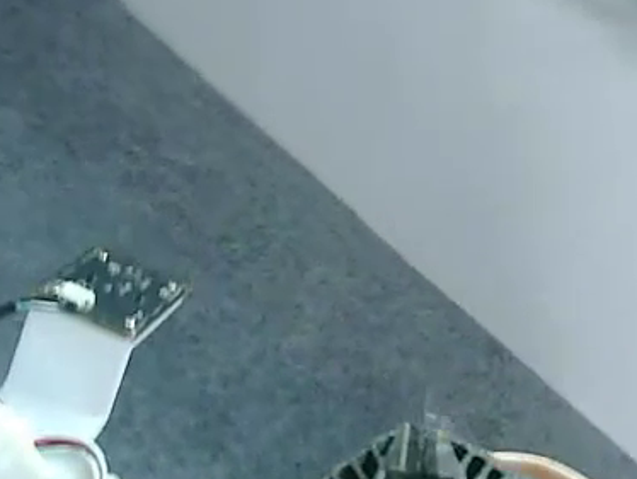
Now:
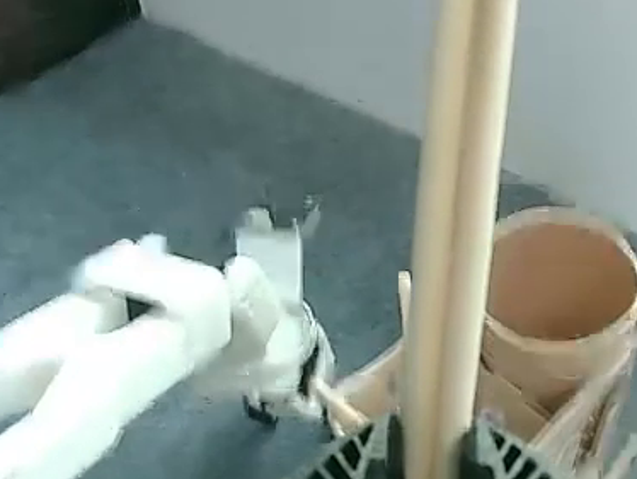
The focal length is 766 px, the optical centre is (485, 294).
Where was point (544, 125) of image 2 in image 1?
[511, 263]
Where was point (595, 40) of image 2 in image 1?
[611, 195]
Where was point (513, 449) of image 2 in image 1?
on the gripper
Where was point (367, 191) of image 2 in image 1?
[267, 262]
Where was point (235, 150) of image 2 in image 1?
[117, 153]
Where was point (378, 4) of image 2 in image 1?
[362, 51]
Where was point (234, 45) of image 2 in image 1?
[165, 28]
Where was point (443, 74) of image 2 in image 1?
moved
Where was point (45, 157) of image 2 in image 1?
out of view
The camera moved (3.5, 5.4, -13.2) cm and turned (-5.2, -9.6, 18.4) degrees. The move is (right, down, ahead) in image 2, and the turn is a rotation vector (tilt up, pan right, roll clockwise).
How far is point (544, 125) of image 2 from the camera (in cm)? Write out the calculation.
In image 1: (511, 263)
Lens distortion: small
Without the rotation = (511, 263) rotated by (5.2, 9.6, -18.4) degrees = (617, 165)
Shift in x = 617 - 544 = 73 px
Pixels from centre = 617 - 485 = 132 px
Depth = (focal length · move right - pixels from centre · move ahead) / shift = (766 · 3.5 - 132 · (-13.2)) / 73 = (2681 - (-1742.4)) / 73 = 4423.4 / 73 = 60.6 cm
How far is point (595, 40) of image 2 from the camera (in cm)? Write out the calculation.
In image 1: (611, 195)
Lens distortion: small
Without the rotation = (611, 195) rotated by (5.2, 9.6, -18.4) degrees = (697, 61)
Shift in x = 697 - 595 = 102 px
Pixels from centre = 697 - 485 = 212 px
Depth = (focal length · move right - pixels from centre · move ahead) / shift = (766 · 3.5 - 212 · (-13.2)) / 102 = (2681 - (-2798.4)) / 102 = 5479.4 / 102 = 53.7 cm
